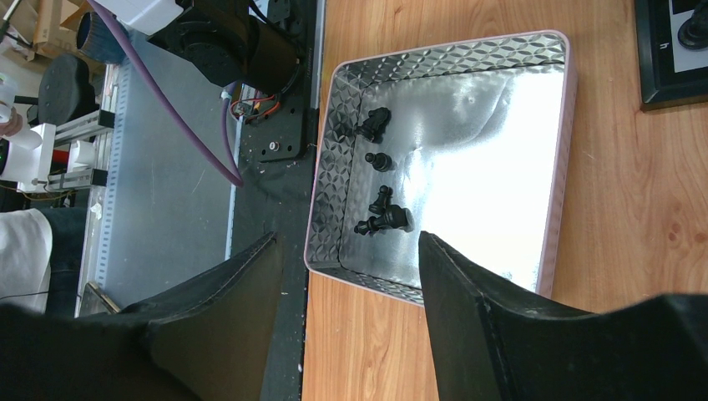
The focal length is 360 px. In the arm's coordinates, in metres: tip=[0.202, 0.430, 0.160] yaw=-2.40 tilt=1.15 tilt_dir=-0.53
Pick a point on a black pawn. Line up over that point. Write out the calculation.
Black pawn: at (379, 160)
Going straight down, the gripper lands at: (451, 251)
Gap right in the picture ≈ -0.054 m
Gap up in the picture ≈ 0.076 m
Picture right, in the arm's axes = (cos(yaw), sin(yaw)) = (cos(-2.40), sin(-2.40)) = (-0.737, -0.675)
Picture up, in the arm's axes = (-sin(yaw), cos(yaw)) = (0.675, -0.737)
Move = gap right × picture right + gap up × picture up = -0.054 × (-0.737, -0.675) + 0.076 × (0.675, -0.737) = (0.091, -0.020) m
Goal = tip + move = (0.202, 0.430) + (0.091, -0.020) = (0.293, 0.410) m
Length of the move = √(0.091² + (-0.020)²) = 0.093 m
Lined up already (within 0.02 m)? 0.093 ≥ 0.02, so no
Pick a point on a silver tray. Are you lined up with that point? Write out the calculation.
Silver tray: at (477, 95)
Going straight down, the gripper lands at: (451, 251)
Gap right in the picture ≈ 0.029 m
Gap up in the picture ≈ 0.115 m
Picture right, in the arm's axes = (cos(yaw), sin(yaw)) = (cos(-2.40), sin(-2.40)) = (-0.737, -0.675)
Picture up, in the arm's axes = (-sin(yaw), cos(yaw)) = (0.675, -0.737)
Move = gap right × picture right + gap up × picture up = 0.029 × (-0.737, -0.675) + 0.115 × (0.675, -0.737) = (0.056, -0.104) m
Goal = tip + move = (0.202, 0.430) + (0.056, -0.104) = (0.258, 0.326) m
Length of the move = √(0.056² + (-0.104)²) = 0.118 m
Lined up (within 0.02 m)? 0.118 ≥ 0.02, so no
